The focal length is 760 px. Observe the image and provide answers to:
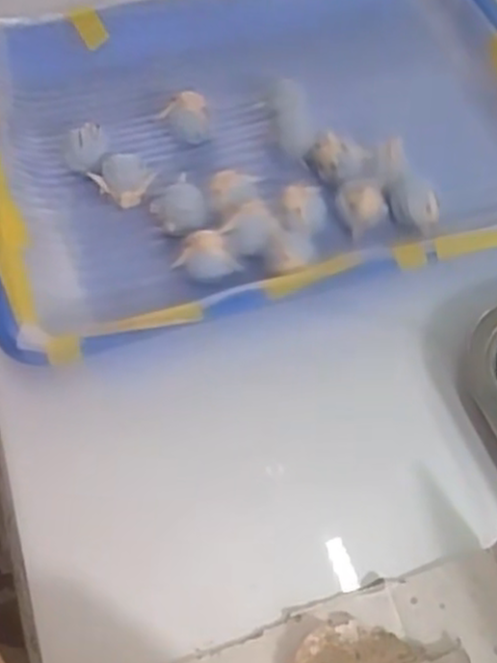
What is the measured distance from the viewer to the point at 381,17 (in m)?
0.509

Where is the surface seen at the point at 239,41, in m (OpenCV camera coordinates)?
(-0.004, -0.182, 0.502)

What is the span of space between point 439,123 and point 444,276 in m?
0.115

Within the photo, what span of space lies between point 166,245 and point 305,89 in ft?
0.438

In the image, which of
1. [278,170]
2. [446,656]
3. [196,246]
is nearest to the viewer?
[446,656]

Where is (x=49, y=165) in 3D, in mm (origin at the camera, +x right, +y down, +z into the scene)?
(-111, -93, 455)

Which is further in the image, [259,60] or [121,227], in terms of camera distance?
[259,60]

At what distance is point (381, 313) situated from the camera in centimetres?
40.8

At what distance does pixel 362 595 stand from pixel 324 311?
6.21 inches

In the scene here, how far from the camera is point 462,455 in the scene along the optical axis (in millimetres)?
360

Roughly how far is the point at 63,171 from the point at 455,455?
27.0 cm

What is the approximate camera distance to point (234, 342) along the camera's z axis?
0.407 meters

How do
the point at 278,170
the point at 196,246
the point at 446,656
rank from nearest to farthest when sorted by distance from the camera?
1. the point at 446,656
2. the point at 196,246
3. the point at 278,170

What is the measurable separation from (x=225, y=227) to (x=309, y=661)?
8.66 inches

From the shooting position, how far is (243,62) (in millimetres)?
490

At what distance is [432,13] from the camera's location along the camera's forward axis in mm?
512

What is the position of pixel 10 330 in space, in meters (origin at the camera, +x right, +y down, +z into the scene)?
(-0.113, 0.000, 0.378)

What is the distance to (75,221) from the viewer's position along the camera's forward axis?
1.457 feet

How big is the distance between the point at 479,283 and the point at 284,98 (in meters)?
0.162

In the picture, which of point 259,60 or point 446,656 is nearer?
point 446,656

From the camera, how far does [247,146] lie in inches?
17.96

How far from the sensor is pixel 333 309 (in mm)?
416

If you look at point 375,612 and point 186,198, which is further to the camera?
point 186,198
